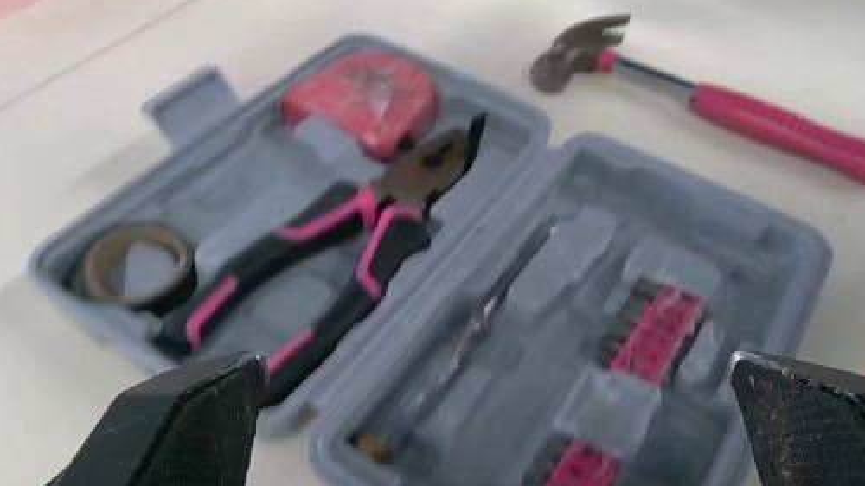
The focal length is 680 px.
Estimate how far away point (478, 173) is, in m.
0.291
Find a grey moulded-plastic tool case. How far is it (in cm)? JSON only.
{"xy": [627, 241], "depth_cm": 28.1}
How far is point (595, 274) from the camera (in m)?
0.268
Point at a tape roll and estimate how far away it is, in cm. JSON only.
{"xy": [108, 253], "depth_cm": 25.8}
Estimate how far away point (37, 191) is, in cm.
28.5
